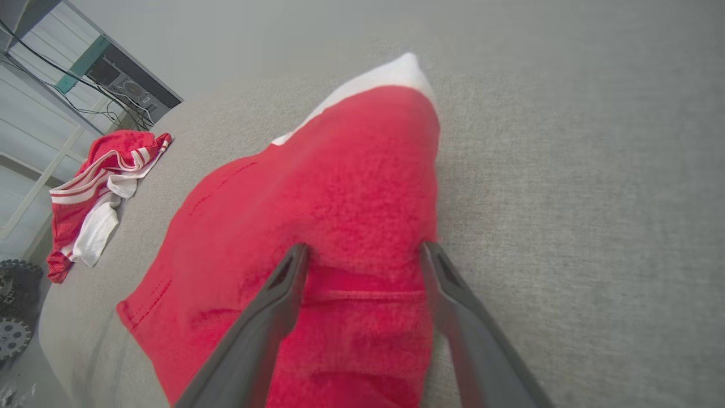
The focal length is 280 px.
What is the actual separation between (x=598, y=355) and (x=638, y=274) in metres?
0.035

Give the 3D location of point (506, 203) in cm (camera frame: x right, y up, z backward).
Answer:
(7.5, 0.0, -14.3)

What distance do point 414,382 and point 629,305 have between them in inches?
3.43

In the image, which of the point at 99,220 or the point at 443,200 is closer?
the point at 443,200

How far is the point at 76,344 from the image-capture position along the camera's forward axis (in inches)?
10.92

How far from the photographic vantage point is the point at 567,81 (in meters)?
0.158

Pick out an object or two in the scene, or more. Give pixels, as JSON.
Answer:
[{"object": "red cloth", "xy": [317, 187]}]

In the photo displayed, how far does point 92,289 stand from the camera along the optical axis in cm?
30.7

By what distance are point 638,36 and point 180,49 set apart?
0.873 metres

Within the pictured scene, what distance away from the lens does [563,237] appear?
123 mm

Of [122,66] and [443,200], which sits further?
[122,66]

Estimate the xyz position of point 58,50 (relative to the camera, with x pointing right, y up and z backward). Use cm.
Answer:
(-184.3, 93.4, -158.1)

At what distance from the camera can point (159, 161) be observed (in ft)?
1.195

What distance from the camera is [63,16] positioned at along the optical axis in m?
1.503

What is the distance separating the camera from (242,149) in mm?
273

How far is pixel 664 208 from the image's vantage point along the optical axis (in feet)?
0.363

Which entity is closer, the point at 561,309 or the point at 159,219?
the point at 561,309

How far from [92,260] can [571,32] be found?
51.6 cm
